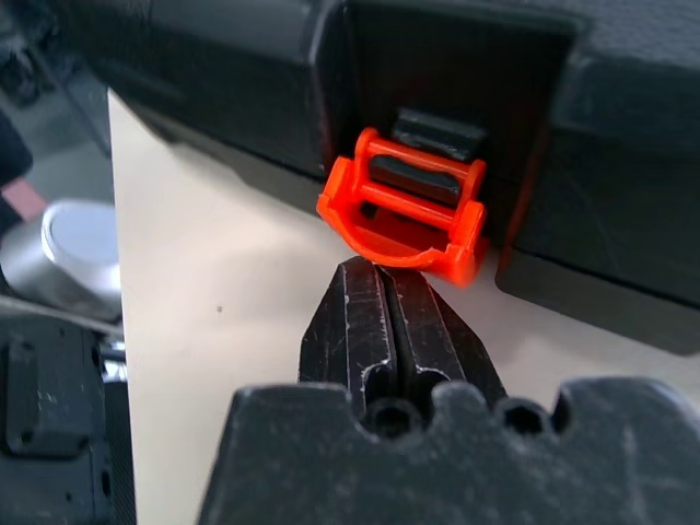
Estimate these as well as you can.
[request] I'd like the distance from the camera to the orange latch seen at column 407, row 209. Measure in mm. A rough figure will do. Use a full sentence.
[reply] The camera is separated from the orange latch seen at column 407, row 209 by 79 mm.
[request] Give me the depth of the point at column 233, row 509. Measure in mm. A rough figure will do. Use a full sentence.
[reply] The distance between the lens and the point at column 233, row 509 is 40 mm.
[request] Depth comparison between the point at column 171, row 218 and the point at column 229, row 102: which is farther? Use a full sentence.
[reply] Of the point at column 171, row 218 and the point at column 229, row 102, the one farther from the camera is the point at column 171, row 218.
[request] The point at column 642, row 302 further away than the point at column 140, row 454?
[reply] no
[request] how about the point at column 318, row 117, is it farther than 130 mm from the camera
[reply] no
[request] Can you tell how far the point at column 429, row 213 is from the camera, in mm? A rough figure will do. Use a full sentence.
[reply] The point at column 429, row 213 appears at a camera distance of 77 mm.
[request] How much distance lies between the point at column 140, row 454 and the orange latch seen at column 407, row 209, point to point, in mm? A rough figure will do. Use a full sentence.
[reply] The real-world distance between the point at column 140, row 454 and the orange latch seen at column 407, row 209 is approximately 87 mm.
